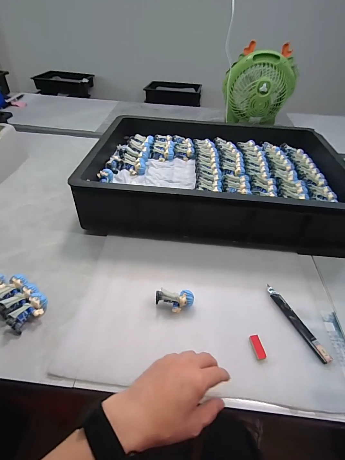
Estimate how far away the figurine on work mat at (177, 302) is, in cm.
42.0
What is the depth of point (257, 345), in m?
0.378
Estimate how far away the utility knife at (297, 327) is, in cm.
41.2
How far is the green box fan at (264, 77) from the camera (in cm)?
93.8
